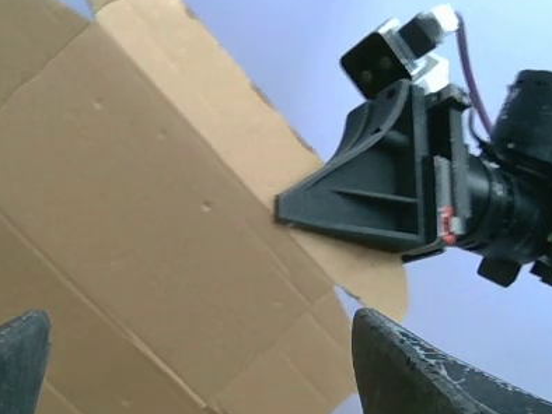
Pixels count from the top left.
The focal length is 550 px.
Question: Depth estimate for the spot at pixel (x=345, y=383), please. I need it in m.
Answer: ~0.268 metres.

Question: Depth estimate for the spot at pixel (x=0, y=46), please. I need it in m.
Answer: ~0.229 metres.

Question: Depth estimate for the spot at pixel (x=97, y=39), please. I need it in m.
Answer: ~0.239 metres.

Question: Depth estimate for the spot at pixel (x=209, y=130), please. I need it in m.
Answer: ~0.257 metres.

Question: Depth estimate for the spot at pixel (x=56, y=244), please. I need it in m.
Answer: ~0.246 metres.

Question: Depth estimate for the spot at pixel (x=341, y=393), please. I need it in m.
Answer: ~0.268 metres.

